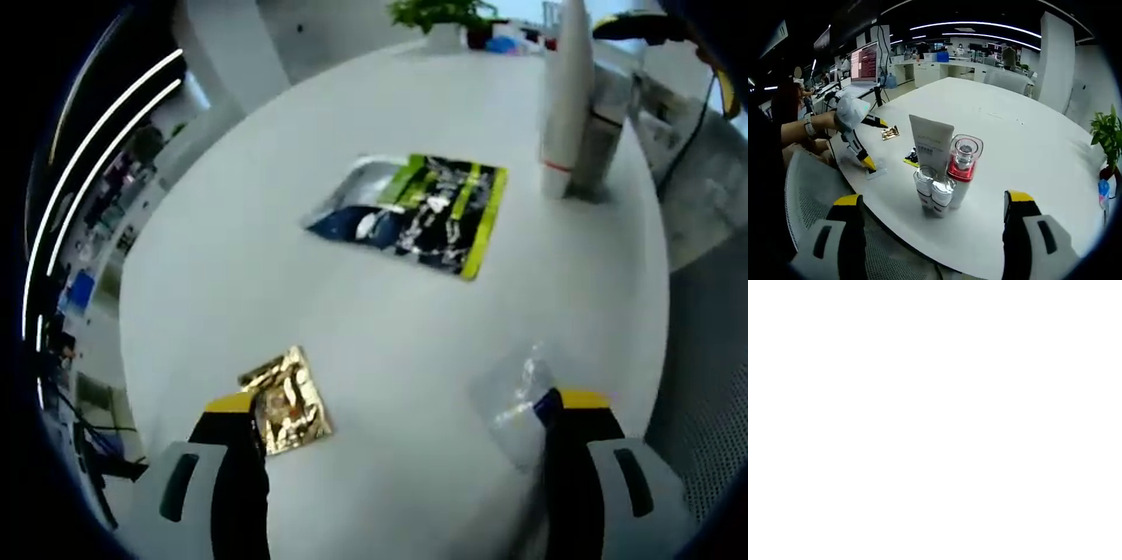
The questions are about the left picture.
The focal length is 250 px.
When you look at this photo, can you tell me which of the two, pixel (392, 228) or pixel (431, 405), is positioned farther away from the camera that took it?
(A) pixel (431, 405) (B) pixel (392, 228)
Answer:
(B)
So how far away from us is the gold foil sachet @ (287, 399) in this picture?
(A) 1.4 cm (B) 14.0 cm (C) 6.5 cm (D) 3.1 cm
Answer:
(B)
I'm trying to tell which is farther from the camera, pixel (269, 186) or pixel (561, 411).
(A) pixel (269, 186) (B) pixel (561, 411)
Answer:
(A)
